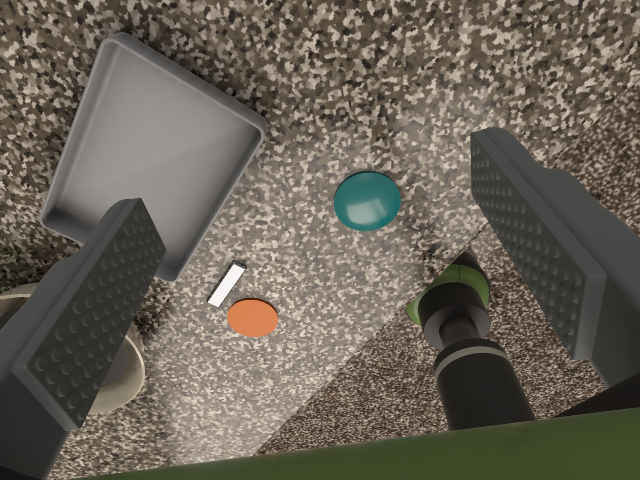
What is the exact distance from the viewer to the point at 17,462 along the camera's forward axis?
0.086 metres

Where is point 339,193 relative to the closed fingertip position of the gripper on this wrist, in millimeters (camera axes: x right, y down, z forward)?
(23, -31, 288)

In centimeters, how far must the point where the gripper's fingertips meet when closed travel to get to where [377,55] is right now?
26.8

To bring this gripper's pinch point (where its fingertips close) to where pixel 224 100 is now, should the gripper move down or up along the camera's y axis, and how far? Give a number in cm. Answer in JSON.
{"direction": "up", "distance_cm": 10.1}

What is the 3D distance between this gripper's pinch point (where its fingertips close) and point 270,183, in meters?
0.295

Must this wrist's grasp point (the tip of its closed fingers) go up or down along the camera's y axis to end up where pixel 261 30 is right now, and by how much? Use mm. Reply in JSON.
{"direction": "up", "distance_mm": 154}

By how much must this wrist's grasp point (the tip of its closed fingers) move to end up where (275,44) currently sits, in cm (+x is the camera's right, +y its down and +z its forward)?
(-3.2, -14.5, 21.9)

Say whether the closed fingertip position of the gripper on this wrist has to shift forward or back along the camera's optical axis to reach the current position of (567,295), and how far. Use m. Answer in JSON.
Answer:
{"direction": "back", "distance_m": 0.060}

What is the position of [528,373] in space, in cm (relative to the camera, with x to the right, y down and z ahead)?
(84.0, 53.8, 180.0)

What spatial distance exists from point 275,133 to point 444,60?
0.157 metres

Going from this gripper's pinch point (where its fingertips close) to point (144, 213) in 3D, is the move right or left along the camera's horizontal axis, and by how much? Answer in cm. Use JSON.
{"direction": "left", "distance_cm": 5.2}

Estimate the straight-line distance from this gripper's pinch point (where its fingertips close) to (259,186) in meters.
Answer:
0.298

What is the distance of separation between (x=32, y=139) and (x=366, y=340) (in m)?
0.414

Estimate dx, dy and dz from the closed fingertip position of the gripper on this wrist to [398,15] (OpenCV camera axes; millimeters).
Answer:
(66, -163, 207)

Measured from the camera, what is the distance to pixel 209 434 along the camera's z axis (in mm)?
664

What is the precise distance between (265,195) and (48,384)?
1.170 ft

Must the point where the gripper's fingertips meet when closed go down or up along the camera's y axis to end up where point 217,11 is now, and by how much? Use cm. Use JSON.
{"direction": "up", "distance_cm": 16.5}

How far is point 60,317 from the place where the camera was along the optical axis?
9.9 cm

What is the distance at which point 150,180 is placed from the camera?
428 mm

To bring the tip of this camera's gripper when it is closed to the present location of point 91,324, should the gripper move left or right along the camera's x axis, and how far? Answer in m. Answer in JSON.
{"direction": "left", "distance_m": 0.052}
